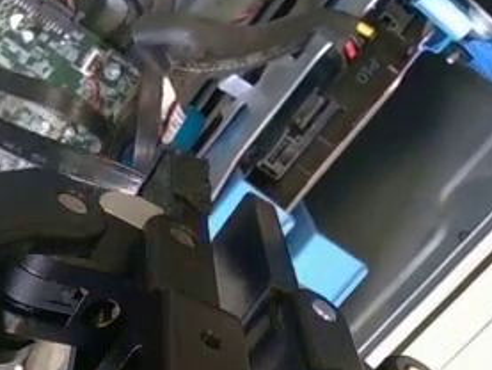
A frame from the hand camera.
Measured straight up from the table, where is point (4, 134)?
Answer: About 166 mm
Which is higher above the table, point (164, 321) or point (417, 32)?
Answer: Point (164, 321)
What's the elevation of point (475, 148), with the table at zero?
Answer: About 116 mm
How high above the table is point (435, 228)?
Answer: About 132 mm
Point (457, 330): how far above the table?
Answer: About 0 mm
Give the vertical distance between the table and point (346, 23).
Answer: About 152 mm
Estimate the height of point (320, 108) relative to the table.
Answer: About 144 mm
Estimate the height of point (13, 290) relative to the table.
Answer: About 245 mm
